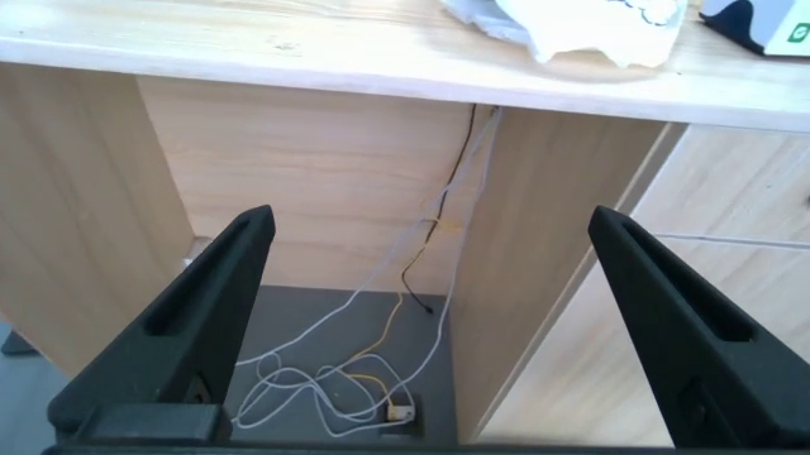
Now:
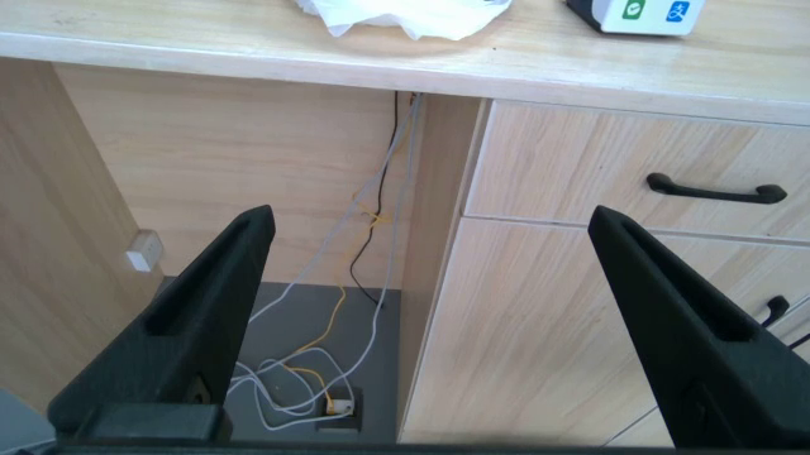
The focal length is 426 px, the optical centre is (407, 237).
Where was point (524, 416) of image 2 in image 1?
[603, 421]
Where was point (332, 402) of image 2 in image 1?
[393, 408]
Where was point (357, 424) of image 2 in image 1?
[418, 429]
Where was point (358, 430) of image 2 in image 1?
[418, 435]
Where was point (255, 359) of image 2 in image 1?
[313, 366]
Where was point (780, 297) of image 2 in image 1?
out of view
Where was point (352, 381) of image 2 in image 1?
[411, 387]
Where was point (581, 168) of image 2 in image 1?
[750, 187]
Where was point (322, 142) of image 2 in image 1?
[392, 151]
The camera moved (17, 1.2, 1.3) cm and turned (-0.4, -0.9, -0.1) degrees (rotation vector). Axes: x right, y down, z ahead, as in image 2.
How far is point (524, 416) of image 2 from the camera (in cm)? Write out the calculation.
In image 1: (603, 421)
Lens distortion: small
Without the rotation = (603, 421) rotated by (0.4, 0.9, 0.1) degrees = (610, 419)
Shift in x = 610 − 524 = 86 px
Pixels from centre = 610 − 407 = 203 px
Depth = (focal length × move right − pixels from centre × move ahead) / shift = (426 × 17 − 203 × 1.3) / 86 = (7242 − 263.9) / 86 = 6978.1 / 86 = 81.1 cm
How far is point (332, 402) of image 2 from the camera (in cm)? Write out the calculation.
In image 1: (393, 408)
Lens distortion: small
Without the rotation = (393, 408) rotated by (0.4, 0.9, 0.1) degrees = (399, 404)
Shift in x = 399 − 332 = 67 px
Pixels from centre = 399 − 407 = -8 px
Depth = (focal length × move right − pixels from centre × move ahead) / shift = (426 × 17 − (-8) × 1.3) / 67 = (7242 − (-10.4)) / 67 = 7252.4 / 67 = 108.2 cm
